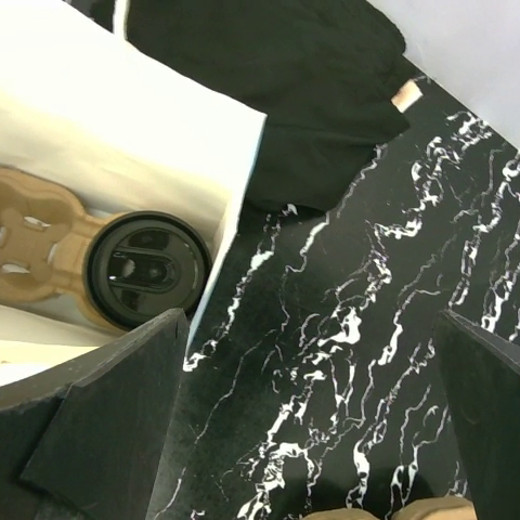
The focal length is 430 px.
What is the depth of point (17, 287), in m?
0.348
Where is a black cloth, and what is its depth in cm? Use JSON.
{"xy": [323, 65], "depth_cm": 44.9}
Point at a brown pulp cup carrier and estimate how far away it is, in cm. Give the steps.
Location: (22, 259)
Endpoints: (27, 302), (55, 184)
Apparent span = sqrt((55 - 27)**2 + (302 - 184)**2) = 121 px
Real span ~ 10.1 cm
Depth = focal length * real span / apparent span = 430 * 10.1 / 121 = 35.9 cm
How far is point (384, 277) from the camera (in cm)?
49.5
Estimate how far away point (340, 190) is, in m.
0.463
